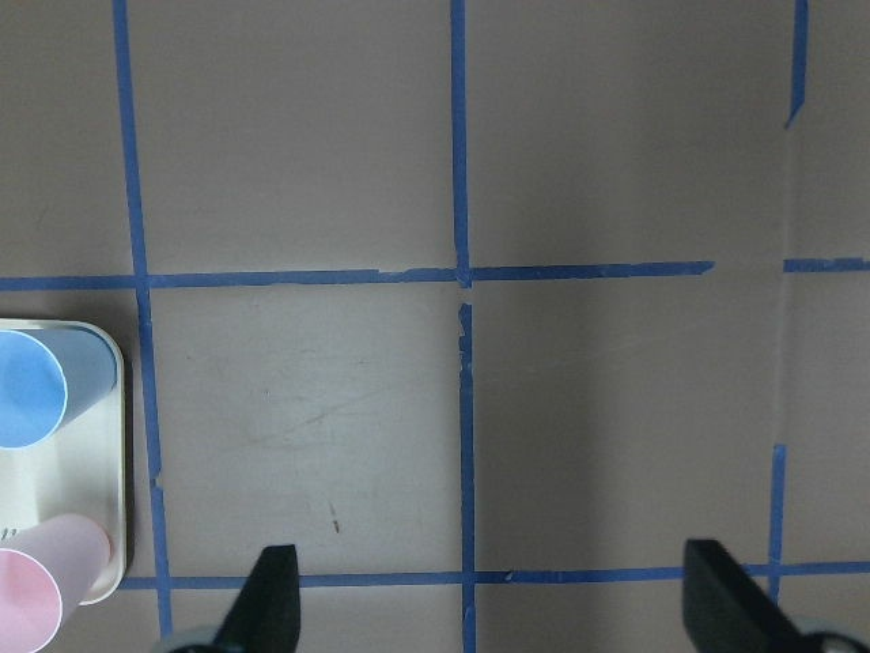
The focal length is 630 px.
Query: Figure out whether the IKEA cup near 52,395 lies left or right of the hand.
Result: left
Query: what depth is the IKEA cup near 52,395 at
In mm, please. A rough figure will do. Just the number.
Result: 465
